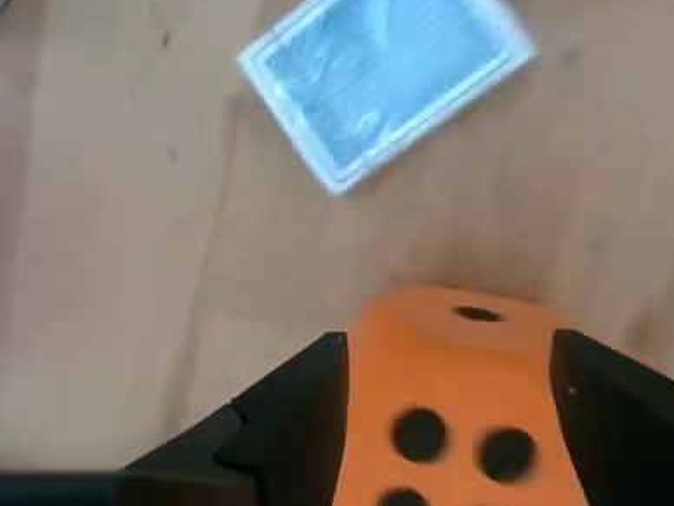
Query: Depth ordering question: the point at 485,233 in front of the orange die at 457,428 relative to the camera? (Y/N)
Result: N
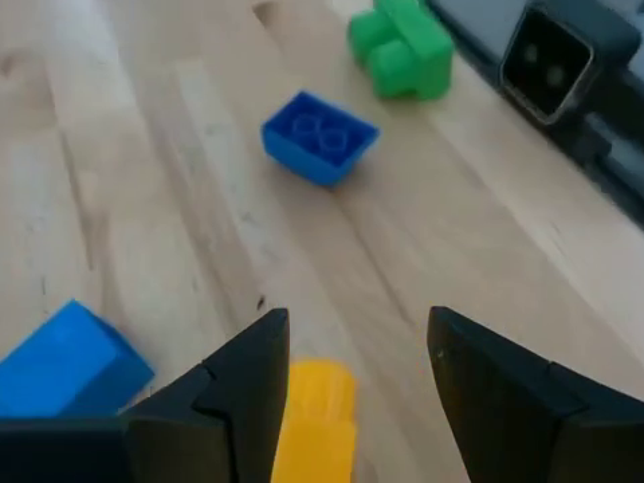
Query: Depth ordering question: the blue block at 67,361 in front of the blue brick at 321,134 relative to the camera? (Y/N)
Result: Y
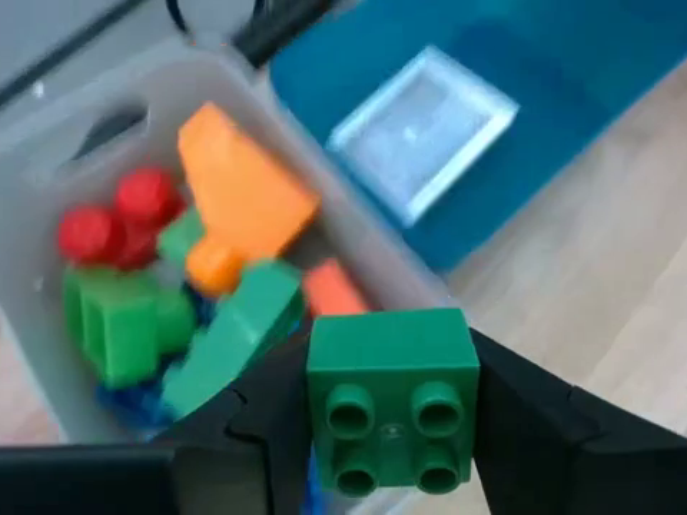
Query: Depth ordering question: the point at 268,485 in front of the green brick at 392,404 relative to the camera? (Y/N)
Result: Y
